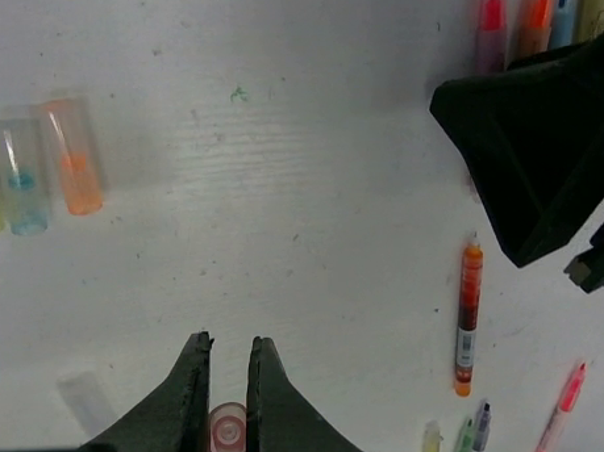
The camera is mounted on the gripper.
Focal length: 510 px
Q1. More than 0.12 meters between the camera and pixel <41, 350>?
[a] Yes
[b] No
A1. a

